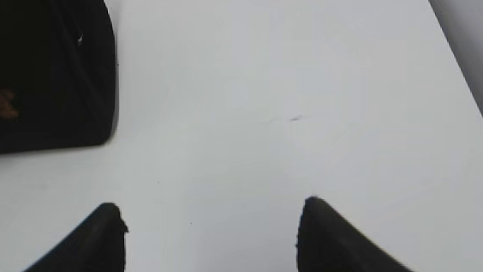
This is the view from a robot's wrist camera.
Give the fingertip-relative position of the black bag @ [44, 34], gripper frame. Left 110 millimetres, up 24 millimetres, forward 197 millimetres.
